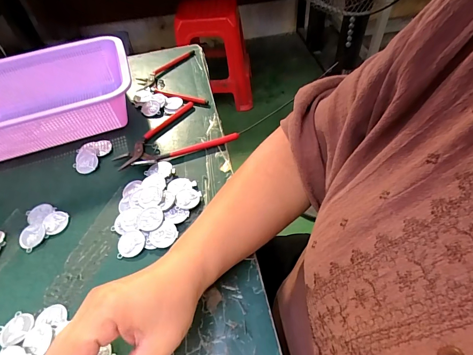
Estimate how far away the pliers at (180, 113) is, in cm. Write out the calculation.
Edges: (120, 166), (239, 134)
Actual size across the view ≈ 18.0 cm
Apparent size = √((239 - 120)² + (166 - 134)²) = 123 px
Focal length ≈ 300 px
Distance = focal length · actual size / apparent size = 300 · 18.0 / 123 = 43.9 cm
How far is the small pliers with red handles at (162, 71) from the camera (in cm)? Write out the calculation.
Edges: (135, 78), (208, 104)
Actual size across the view ≈ 13.6 cm
Apparent size = √((208 - 135)² + (104 - 78)²) = 77 px
Distance = focal length · actual size / apparent size = 300 · 13.6 / 77 = 53.0 cm
